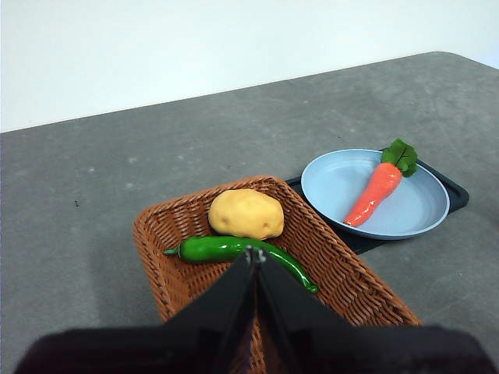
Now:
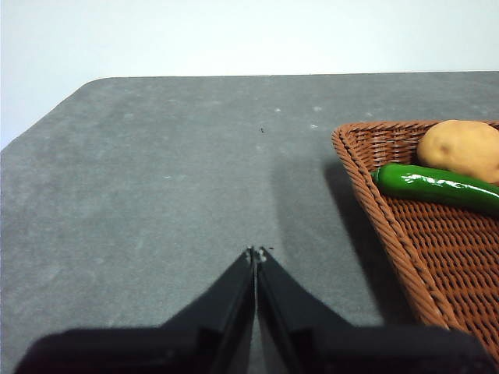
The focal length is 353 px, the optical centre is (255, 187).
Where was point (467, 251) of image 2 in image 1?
hidden
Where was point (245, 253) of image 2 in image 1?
on the gripper
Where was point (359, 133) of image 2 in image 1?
[160, 215]
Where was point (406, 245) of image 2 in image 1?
hidden
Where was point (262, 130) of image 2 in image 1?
[76, 203]
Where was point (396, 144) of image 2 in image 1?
[194, 214]
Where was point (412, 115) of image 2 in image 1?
[217, 152]
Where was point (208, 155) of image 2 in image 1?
[20, 255]
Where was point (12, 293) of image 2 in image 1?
out of view
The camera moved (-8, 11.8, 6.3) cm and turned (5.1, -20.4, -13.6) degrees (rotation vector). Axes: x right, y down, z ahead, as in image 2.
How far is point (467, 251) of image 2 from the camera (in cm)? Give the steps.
Match in image 1: hidden, so can't triangulate
Depth ≈ 28.4 cm
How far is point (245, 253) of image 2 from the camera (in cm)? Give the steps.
Match in image 1: it moves with the camera, so can't triangulate
Depth ≈ 12.5 cm
